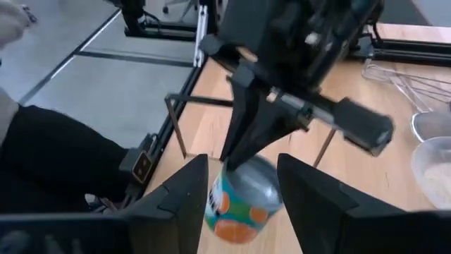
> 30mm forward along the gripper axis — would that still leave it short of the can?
yes
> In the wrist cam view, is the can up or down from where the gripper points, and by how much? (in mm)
65 down
